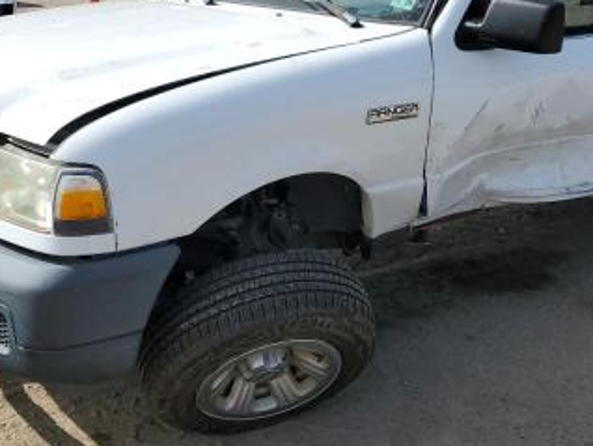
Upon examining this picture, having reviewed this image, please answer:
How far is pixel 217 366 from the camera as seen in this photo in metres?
3.12

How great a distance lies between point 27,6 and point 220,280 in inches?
555

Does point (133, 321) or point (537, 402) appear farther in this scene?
point (537, 402)

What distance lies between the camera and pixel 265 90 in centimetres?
305

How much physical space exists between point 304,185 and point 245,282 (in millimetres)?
537

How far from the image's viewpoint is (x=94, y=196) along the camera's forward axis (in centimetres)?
277

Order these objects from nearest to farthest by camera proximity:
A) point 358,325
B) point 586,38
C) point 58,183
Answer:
point 58,183 < point 358,325 < point 586,38

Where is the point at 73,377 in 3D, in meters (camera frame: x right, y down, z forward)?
(-0.65, 0.45, 2.89)

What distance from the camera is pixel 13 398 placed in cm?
369

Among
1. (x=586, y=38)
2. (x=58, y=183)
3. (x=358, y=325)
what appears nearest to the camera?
(x=58, y=183)

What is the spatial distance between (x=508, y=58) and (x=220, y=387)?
65.2 inches

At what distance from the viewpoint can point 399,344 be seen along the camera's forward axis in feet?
13.4

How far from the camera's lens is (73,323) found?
279 cm

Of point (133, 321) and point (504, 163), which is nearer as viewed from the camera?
point (133, 321)

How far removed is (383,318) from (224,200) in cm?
153

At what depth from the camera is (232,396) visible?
10.9 ft

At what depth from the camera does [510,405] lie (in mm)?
3596

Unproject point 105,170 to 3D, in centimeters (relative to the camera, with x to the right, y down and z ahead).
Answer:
(-54, -15, 277)

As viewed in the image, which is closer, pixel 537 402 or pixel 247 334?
pixel 247 334

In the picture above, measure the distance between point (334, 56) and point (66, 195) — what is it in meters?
1.05

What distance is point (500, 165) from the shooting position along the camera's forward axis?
3.87 metres

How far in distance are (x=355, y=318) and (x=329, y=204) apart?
486mm

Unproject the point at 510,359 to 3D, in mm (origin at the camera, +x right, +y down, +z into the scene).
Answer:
(885, 563, 3945)
